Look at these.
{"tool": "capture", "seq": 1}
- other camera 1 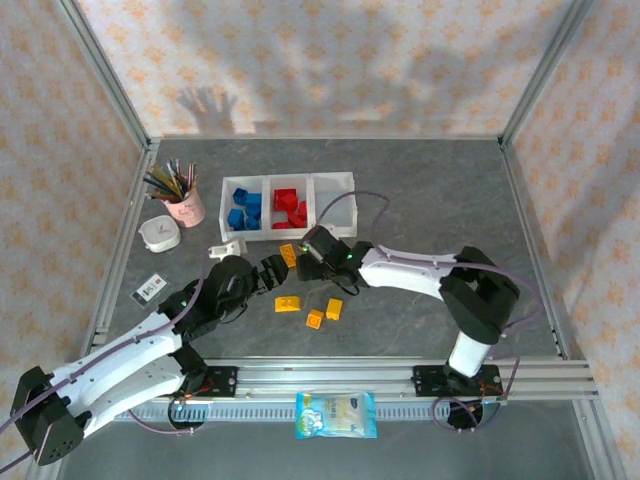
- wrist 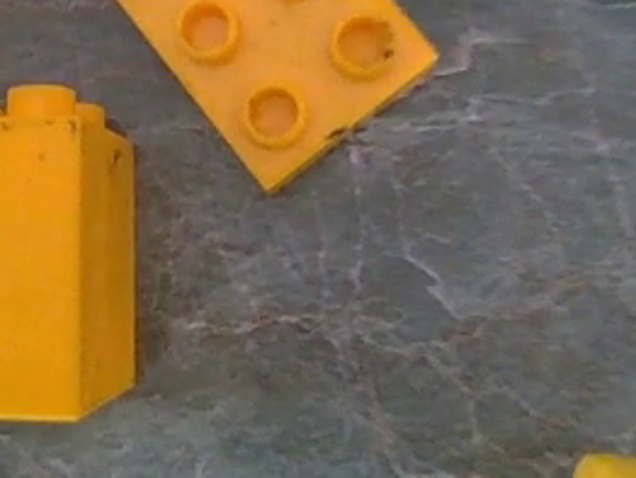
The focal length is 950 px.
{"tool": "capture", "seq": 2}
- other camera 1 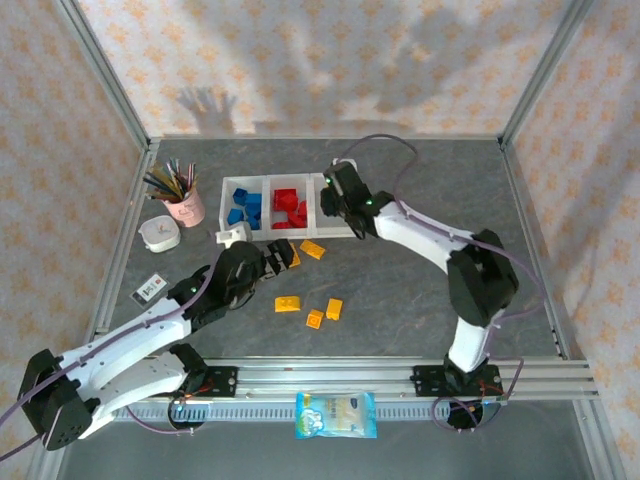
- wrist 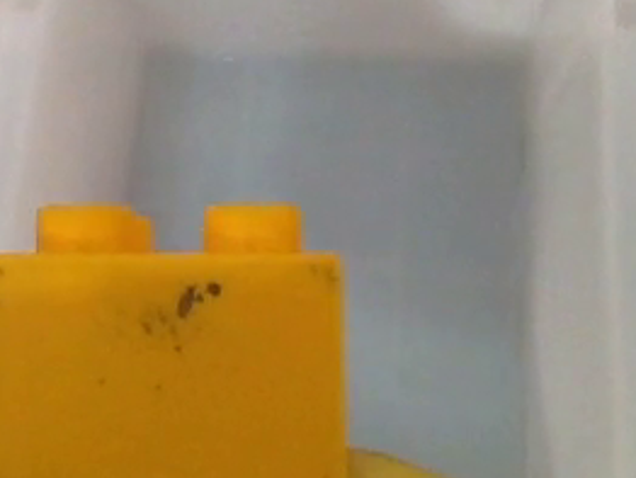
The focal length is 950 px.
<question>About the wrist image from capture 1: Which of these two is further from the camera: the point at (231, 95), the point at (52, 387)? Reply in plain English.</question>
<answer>The point at (231, 95) is more distant.</answer>
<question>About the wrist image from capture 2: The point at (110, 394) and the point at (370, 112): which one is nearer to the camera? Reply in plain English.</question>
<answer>The point at (110, 394) is closest.</answer>
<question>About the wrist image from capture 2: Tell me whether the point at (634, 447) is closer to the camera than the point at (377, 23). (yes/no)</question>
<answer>Yes</answer>
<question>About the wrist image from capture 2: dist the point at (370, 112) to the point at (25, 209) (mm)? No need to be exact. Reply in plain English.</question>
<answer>It's about 107 mm.</answer>
